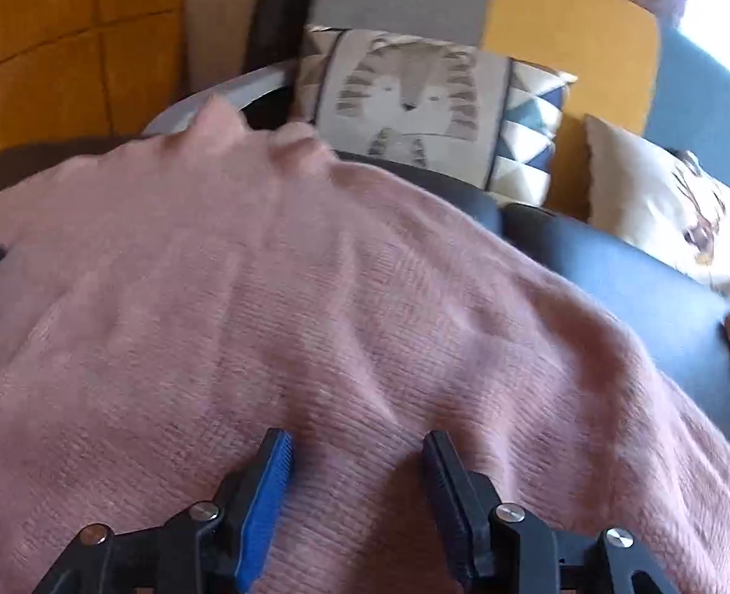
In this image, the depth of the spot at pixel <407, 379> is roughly 6 inches.
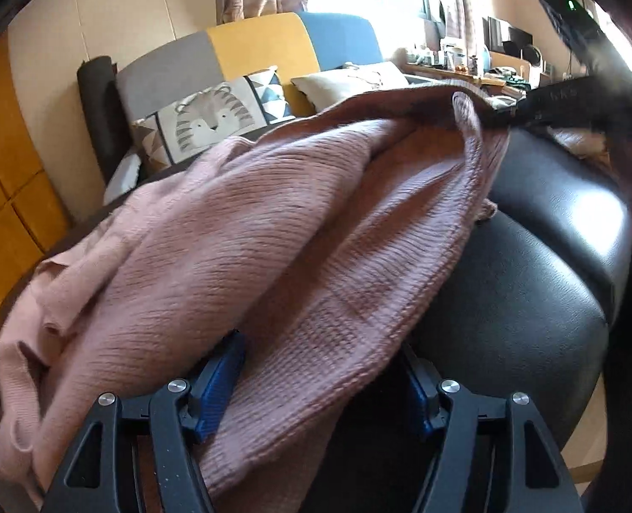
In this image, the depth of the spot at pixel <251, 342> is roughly 4 inches.
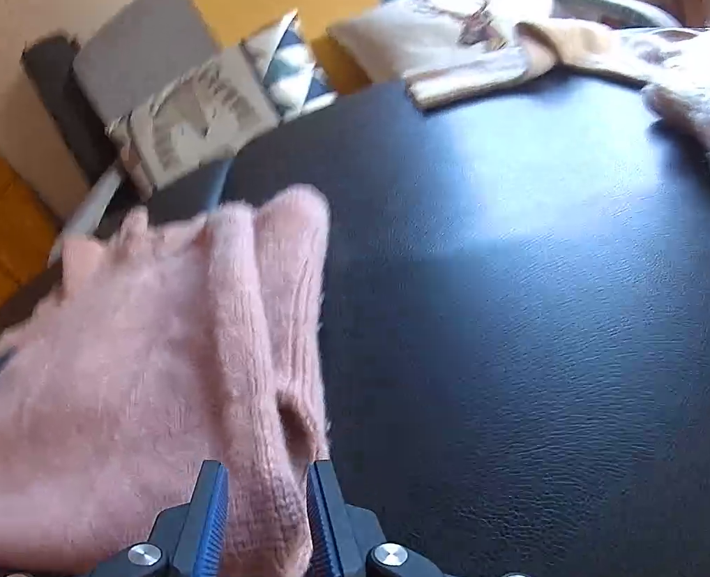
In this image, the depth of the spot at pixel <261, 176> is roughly 16 inches.
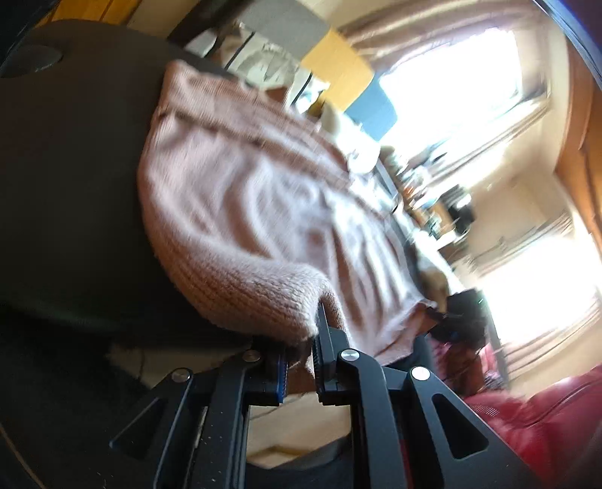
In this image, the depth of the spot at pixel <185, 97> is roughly 8 inches.
